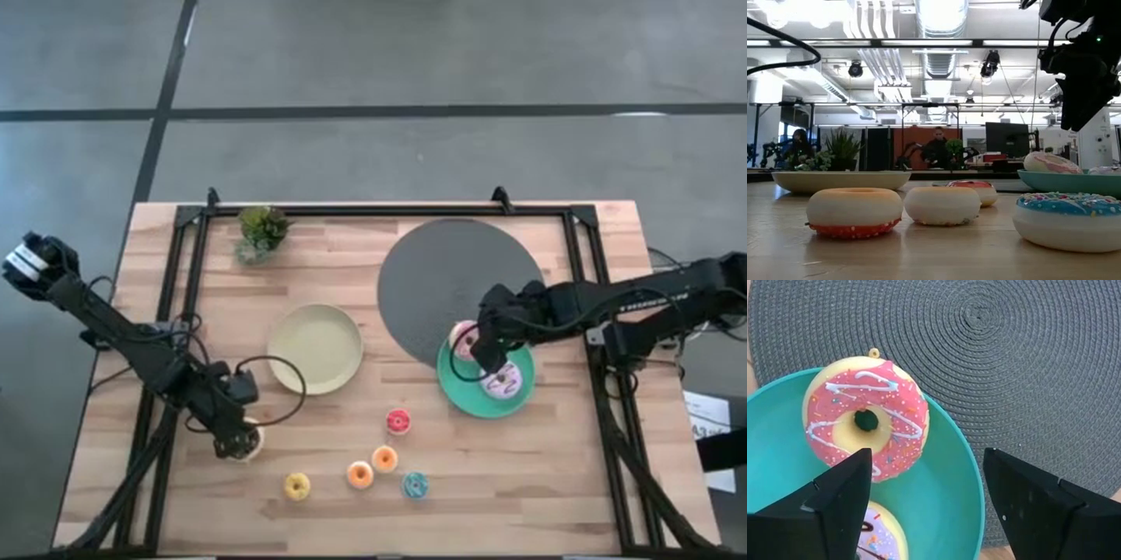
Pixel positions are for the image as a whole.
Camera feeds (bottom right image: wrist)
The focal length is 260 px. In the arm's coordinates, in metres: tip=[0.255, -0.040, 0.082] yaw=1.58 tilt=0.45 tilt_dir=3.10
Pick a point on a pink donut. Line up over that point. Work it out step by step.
Pink donut: pixel (864, 420)
Where the gripper would land: (924, 455)
Gap right in the image: about -0.039 m
Gap up in the image: about 0.023 m
Image right, in the arm's axes = (cos(yaw), sin(yaw)) = (cos(1.58), sin(1.58)) = (-0.009, 1.000)
Image up, in the arm's axes = (-sin(yaw), cos(yaw)) = (-1.000, -0.009)
Move = gap right * image right + gap up * image up = -0.039 * (-0.009, 1.000) + 0.023 * (-1.000, -0.009) = (-0.023, -0.039) m
New position = tip + move = (0.255, -0.040) + (-0.023, -0.039) = (0.232, -0.079) m
Distance to move = sqrt((-0.023)^2 + (-0.039)^2) = 0.045 m
Lined up to begin with (within 0.02 m)? 0.045 >= 0.02, so no
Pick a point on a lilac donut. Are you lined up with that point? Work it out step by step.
Lilac donut: pixel (883, 544)
Where the gripper would land: (924, 455)
Gap right in the image: about -0.026 m
Gap up in the image: about -0.058 m
Image right, in the arm's axes = (cos(yaw), sin(yaw)) = (cos(1.58), sin(1.58)) = (-0.009, 1.000)
Image up, in the arm's axes = (-sin(yaw), cos(yaw)) = (-1.000, -0.009)
Move = gap right * image right + gap up * image up = -0.026 * (-0.009, 1.000) + (-0.058) * (-1.000, -0.009) = (0.058, -0.025) m
New position = tip + move = (0.255, -0.040) + (0.058, -0.025) = (0.313, -0.065) m
Distance to move = sqrt(0.058^2 + (-0.025)^2) = 0.063 m
Lined up (within 0.02 m)? 0.063 >= 0.02, so no
